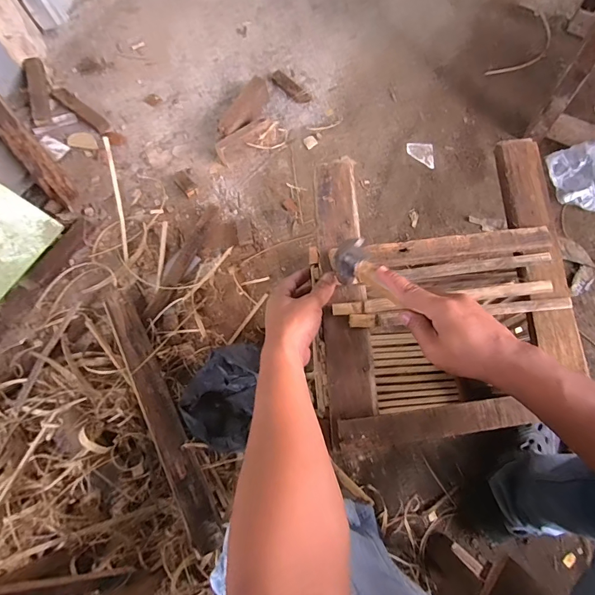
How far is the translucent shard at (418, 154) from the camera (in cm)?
101.0
